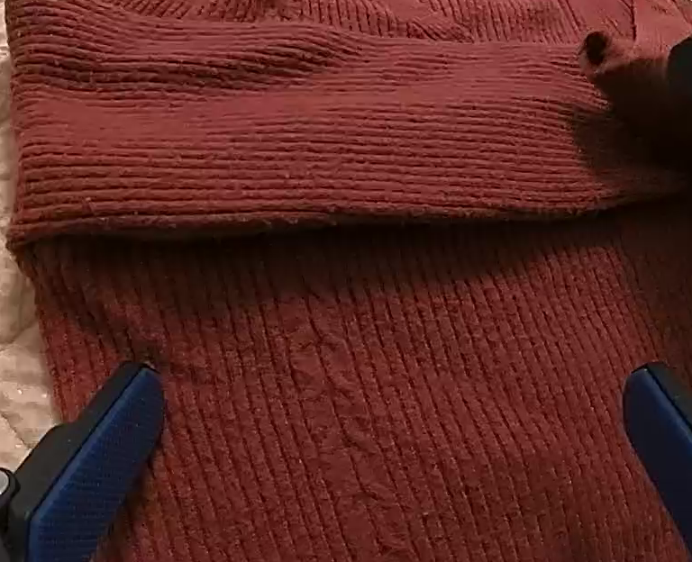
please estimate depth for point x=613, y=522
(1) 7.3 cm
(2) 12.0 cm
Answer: (2) 12.0 cm
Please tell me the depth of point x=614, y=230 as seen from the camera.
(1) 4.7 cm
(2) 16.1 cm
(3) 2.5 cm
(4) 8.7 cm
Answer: (2) 16.1 cm
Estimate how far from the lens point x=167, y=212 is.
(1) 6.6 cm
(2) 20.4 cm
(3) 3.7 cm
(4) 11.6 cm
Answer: (4) 11.6 cm
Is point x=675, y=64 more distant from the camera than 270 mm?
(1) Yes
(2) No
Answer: (2) No
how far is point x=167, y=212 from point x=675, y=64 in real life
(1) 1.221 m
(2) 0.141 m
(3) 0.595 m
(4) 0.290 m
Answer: (2) 0.141 m
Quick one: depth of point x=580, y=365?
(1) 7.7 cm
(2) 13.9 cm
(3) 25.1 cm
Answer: (2) 13.9 cm
